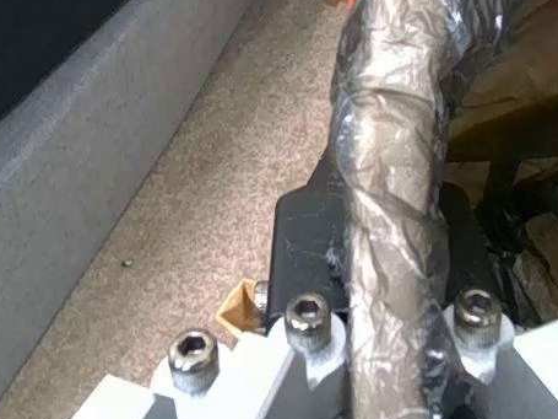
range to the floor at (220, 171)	75 cm
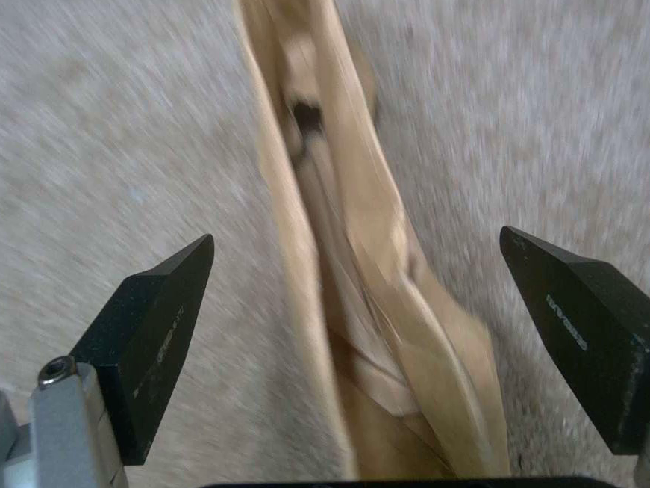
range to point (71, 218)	20 cm
